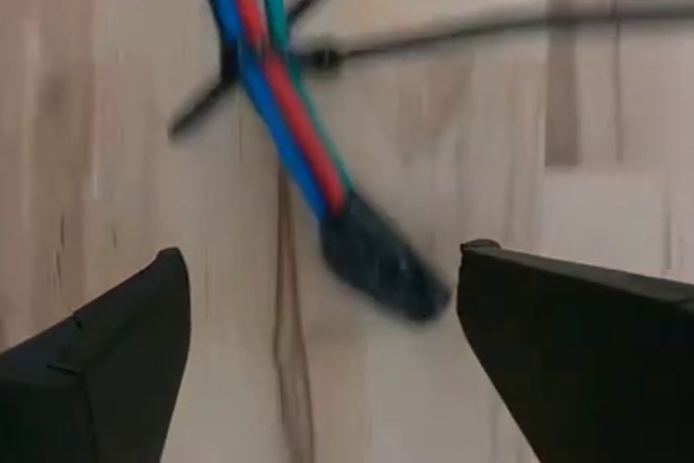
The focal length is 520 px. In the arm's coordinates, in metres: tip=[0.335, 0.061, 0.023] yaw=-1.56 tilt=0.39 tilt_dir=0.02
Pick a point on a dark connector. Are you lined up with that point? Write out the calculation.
Dark connector: at (376, 257)
Spot straight below the gripper: (313, 248)
Offset right in the image ≈ 0.016 m
Offset up in the image ≈ -0.002 m
Image right, in the arm's axes = (cos(yaw), sin(yaw)) = (cos(-1.56), sin(-1.56)) = (0.011, -1.000)
Image up, in the arm's axes = (-sin(yaw), cos(yaw)) = (1.000, 0.011)
Move = offset right * image right + offset up * image up = 0.016 * (0.011, -1.000) + (-0.002) * (1.000, 0.011) = (-0.002, -0.016) m
Goal = tip + move = (0.335, 0.061) + (-0.002, -0.016) = (0.333, 0.045) m
Length of the move = sqrt((-0.002)^2 + (-0.016)^2) = 0.016 m
Lined up (within 0.02 m)? 0.016 < 0.02, so yes
